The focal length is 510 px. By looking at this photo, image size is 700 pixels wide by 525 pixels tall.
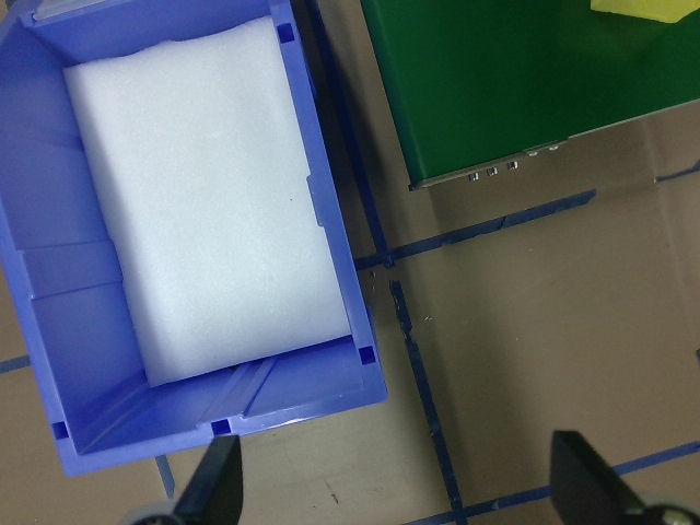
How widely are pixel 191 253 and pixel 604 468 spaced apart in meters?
0.339

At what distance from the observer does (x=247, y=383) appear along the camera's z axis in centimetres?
36.0

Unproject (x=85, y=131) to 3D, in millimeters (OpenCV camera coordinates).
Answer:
(-208, -102, 392)

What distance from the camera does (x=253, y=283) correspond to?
0.398 metres

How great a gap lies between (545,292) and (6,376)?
474mm

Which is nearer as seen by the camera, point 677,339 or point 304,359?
point 304,359

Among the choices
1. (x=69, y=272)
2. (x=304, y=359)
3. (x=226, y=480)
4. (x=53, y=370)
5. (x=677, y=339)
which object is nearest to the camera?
(x=226, y=480)

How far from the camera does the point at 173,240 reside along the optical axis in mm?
396

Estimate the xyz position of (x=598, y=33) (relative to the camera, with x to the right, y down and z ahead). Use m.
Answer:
(0.168, -0.158, 0.347)

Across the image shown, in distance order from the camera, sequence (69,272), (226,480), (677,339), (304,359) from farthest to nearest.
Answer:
(677,339), (304,359), (69,272), (226,480)

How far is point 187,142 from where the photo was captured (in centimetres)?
39.2

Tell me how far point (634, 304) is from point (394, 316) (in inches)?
8.01

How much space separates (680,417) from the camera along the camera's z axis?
0.437m

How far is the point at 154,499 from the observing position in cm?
45.1

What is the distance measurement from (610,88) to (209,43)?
294 millimetres

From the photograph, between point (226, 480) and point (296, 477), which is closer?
point (226, 480)

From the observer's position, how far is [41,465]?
0.450 meters

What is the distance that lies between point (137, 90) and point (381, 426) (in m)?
0.339

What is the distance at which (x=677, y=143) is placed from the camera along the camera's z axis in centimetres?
41.5

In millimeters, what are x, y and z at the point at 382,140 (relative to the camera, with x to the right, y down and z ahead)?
(23, -101, 418)

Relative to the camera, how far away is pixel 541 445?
1.447 feet

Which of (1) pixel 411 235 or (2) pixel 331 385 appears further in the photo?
(1) pixel 411 235

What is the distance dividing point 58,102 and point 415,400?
1.212 feet
